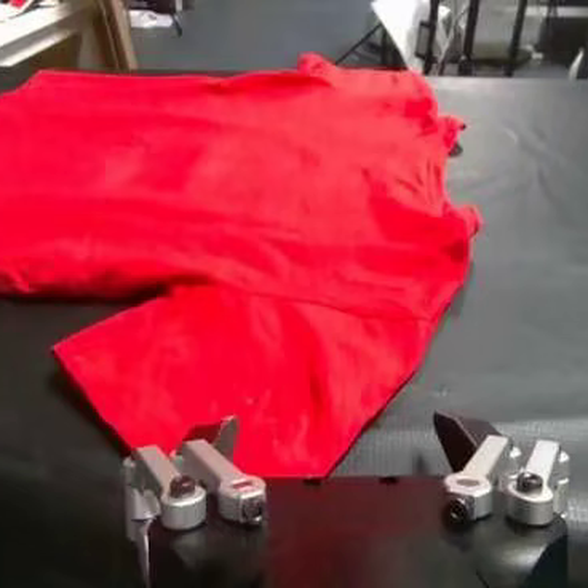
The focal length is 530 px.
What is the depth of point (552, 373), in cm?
27.7
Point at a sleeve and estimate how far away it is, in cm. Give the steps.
Location: (262, 360)
Endpoints: (56, 350), (384, 405)
Apparent size = sqrt((384 - 56)^2 + (405 - 350)^2) = 333 px
Physical size: about 17.1 cm
Depth = focal length * physical size / apparent size = 530 * 17.1 / 333 = 27.2 cm
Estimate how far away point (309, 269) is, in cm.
32.9
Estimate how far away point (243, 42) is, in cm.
392.3
